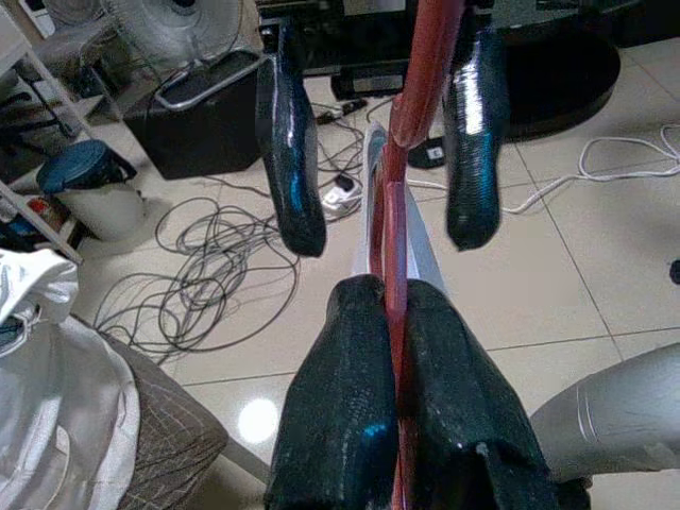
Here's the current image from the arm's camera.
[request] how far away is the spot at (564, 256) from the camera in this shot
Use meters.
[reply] about 1.150 m
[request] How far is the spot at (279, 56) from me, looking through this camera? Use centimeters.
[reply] about 13.3 cm
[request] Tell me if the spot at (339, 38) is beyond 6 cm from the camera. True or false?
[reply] true
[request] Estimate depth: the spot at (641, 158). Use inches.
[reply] about 52.2 in
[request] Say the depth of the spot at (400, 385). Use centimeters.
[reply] about 7.6 cm
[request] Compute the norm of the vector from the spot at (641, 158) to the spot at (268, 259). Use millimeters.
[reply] about 1209 mm
